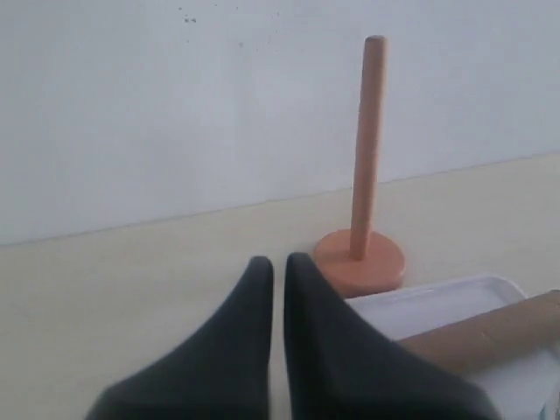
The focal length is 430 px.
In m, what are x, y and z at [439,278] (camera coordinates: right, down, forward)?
(0.221, 0.121, 0.595)

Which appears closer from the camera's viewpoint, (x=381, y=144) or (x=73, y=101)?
(x=73, y=101)

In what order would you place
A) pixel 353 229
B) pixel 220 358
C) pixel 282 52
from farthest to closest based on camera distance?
pixel 282 52 > pixel 353 229 > pixel 220 358

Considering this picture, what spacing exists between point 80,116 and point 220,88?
0.664 ft

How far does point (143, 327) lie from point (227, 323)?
0.516 m

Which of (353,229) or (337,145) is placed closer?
(353,229)

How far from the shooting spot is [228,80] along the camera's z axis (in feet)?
2.097

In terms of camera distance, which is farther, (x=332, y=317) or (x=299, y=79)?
(x=299, y=79)

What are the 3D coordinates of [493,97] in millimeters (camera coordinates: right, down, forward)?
(387, -167, 780)

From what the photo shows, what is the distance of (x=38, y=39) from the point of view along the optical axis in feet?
1.803

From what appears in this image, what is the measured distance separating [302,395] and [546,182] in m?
0.855

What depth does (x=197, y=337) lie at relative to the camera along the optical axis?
74mm

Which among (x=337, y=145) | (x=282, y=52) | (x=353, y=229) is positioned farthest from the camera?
(x=337, y=145)

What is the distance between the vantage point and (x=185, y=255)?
667mm

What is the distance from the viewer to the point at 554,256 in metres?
0.621

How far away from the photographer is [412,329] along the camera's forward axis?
0.523 meters

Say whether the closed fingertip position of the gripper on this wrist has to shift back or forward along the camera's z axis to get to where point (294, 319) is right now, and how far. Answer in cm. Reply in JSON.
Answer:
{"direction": "back", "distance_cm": 2.5}

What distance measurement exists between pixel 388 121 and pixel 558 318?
0.395 meters

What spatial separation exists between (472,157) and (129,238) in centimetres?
65.0

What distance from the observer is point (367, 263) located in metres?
0.600

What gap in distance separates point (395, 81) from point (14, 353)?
0.661m

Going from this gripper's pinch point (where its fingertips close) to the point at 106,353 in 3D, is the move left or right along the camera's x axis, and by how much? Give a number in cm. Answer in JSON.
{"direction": "left", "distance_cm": 20.6}

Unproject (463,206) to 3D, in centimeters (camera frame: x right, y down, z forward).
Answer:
(31.5, 2.6, 73.8)

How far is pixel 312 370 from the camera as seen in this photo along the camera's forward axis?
66mm

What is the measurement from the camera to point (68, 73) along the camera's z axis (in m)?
0.580

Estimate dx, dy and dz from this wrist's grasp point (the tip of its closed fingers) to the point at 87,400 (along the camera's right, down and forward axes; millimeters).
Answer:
(-205, 192, 345)

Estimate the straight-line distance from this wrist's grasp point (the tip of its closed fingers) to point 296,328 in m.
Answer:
0.027
